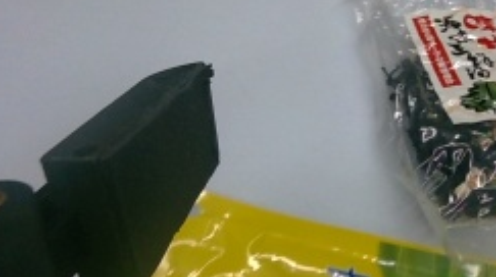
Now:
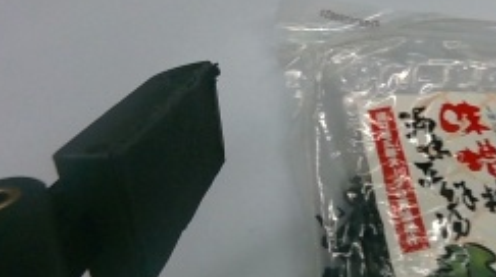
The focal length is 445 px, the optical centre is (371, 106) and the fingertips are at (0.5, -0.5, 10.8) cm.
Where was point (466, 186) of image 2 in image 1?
[485, 55]
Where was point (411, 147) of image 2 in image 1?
[444, 36]
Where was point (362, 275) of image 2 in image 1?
[416, 96]
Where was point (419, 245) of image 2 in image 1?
[454, 83]
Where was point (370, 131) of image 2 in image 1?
[414, 28]
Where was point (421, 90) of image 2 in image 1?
[450, 9]
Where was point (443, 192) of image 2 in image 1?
[469, 58]
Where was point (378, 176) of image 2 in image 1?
[422, 49]
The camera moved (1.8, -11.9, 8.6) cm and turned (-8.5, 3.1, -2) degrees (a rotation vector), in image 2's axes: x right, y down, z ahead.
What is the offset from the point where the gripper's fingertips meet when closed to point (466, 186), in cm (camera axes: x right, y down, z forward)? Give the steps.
Same point in image 1: (485, 55)
Lens distortion: small
Without the rotation = (485, 55) rotated by (8.5, -3.1, 2) degrees = (465, -9)
Parallax in y = -9 - 186 = -195 px
Pixels from centre = -9 - 106 = -115 px
Depth = (focal length * move down - pixels from centre * move ahead) / parallax = (445 * (-11.9) - (-115) * 8.6) / (-195) = (-5295.5 - (-989)) / (-195) = -4306.5 / (-195) = 22.1 cm
Right of the camera = (x - centre x) * depth / focal length = (466 - 371) * 22.1 / 445 = 4.7 cm
Down from the camera = (y - centre y) * depth / focal length = (186 - 106) * 22.1 / 445 = 4.0 cm
From the fingertips = (right, down, depth) - fingertips = (4.7, 4.0, 22.1) - (0.5, -0.5, 10.8) = (4.2, 4.5, 11.3) cm
Is that point where the fingertips would close? no
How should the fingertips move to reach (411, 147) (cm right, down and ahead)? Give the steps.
Same point in image 1: (444, 36)
Lens distortion: small
Without the rotation = (444, 36) rotated by (8.5, -3.1, 2) degrees = (425, -31)
Parallax in y = -31 - 147 = -178 px
Pixels from centre = -31 - 106 = -137 px
Depth = (focal length * move down - pixels from centre * move ahead) / parallax = (445 * (-11.9) - (-137) * 8.6) / (-178) = (-5295.5 - (-1178.2)) / (-178) = -4117.3 / (-178) = 23.1 cm
Right of the camera = (x - centre x) * depth / focal length = (411 - 371) * 23.1 / 445 = 2.1 cm
Down from the camera = (y - centre y) * depth / focal length = (147 - 106) * 23.1 / 445 = 2.1 cm
From the fingertips = (right, down, depth) - fingertips = (2.1, 2.1, 23.1) - (0.5, -0.5, 10.8) = (1.6, 2.6, 12.3) cm
Is that point where the fingertips would close? no
